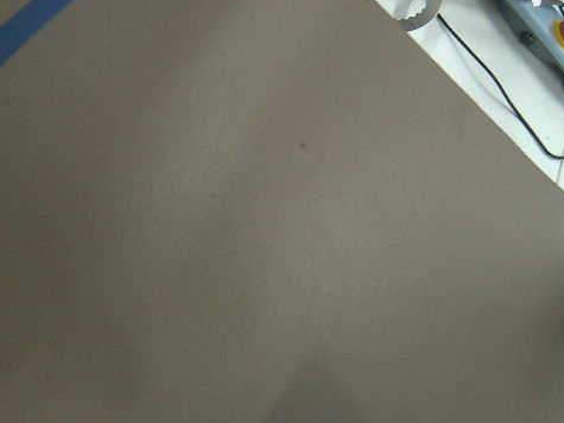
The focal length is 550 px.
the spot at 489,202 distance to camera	33 cm.
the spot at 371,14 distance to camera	32 cm.
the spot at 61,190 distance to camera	20 cm.
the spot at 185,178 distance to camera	23 cm.
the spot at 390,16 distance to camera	33 cm.
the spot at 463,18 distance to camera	56 cm.
